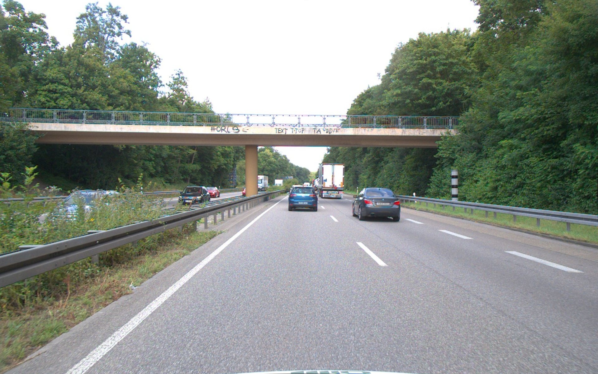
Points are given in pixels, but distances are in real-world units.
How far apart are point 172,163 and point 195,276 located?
71.6 m

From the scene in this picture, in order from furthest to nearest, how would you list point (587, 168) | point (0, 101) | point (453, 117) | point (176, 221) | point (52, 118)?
point (52, 118), point (453, 117), point (0, 101), point (587, 168), point (176, 221)

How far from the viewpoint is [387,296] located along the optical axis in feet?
23.1

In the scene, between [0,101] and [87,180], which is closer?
[0,101]

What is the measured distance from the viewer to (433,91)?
4796cm

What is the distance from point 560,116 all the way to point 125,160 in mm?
50464

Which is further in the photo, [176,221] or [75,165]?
[75,165]

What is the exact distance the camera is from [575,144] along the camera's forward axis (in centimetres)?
1980

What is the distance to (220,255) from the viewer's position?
10.7 meters

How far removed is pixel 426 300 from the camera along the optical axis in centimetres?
686

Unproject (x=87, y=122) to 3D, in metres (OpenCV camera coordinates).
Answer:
(-20.04, -5.46, 46.57)

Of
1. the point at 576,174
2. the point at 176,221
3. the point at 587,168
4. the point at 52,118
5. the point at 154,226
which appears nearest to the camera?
the point at 154,226

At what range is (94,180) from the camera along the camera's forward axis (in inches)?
1922

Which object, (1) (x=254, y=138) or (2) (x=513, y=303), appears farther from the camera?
(1) (x=254, y=138)

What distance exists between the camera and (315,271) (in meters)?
8.98

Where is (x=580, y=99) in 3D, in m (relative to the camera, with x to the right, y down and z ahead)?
(10.73, -3.13, 19.52)

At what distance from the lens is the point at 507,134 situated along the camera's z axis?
31135mm

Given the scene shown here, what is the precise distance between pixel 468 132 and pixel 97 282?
33.0 metres

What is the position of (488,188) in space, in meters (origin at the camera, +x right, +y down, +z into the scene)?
(10.25, 0.24, 27.99)

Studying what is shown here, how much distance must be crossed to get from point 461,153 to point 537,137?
43.7 feet

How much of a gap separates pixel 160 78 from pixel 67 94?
26.8 m

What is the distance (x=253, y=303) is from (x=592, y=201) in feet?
57.3

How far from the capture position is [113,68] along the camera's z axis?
52152 millimetres
